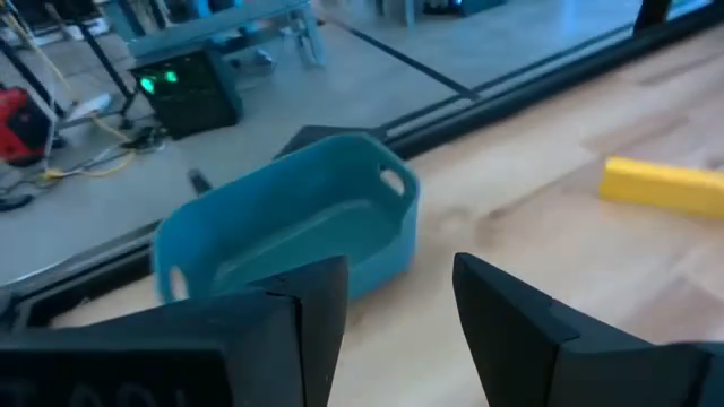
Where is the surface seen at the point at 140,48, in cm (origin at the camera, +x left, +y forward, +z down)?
(146.6, 236.6, -103.8)

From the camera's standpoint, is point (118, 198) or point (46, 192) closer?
point (118, 198)

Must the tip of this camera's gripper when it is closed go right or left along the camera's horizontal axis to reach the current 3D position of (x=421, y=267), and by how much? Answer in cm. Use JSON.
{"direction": "right", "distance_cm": 2.7}

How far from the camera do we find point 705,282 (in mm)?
202

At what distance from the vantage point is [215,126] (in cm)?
246.7

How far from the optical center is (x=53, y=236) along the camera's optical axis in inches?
77.52

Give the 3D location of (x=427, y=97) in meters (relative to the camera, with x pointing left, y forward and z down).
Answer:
(-0.365, 2.180, -0.651)

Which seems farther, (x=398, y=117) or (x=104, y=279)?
(x=398, y=117)

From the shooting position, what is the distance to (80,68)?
9.971ft

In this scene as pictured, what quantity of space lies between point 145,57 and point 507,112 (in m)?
2.652

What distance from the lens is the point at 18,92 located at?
8.706ft

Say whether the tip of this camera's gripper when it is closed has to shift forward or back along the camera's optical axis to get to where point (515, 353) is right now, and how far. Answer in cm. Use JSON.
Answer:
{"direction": "back", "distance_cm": 4.0}

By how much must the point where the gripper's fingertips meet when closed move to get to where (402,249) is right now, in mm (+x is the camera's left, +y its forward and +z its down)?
(-12, 113, 6)

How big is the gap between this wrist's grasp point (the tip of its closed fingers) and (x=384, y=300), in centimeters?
13.2

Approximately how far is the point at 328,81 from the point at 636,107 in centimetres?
251.0

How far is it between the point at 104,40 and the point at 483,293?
357.8 cm

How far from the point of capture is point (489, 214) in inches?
10.67

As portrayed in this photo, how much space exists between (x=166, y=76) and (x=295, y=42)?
1423 mm

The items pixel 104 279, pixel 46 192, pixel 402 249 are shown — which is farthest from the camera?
pixel 46 192

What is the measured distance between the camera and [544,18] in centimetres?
270.0

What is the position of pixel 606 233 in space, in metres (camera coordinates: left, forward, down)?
(-0.158, 0.238, 0.017)

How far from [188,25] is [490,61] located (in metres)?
2.011

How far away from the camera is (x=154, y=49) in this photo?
2393 millimetres

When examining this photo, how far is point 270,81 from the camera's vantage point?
287.4 cm

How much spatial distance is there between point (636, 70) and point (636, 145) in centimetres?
13.7

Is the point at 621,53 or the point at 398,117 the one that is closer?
the point at 621,53

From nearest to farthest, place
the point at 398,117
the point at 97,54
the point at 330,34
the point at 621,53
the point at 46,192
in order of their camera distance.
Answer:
the point at 621,53 < the point at 398,117 < the point at 46,192 < the point at 97,54 < the point at 330,34
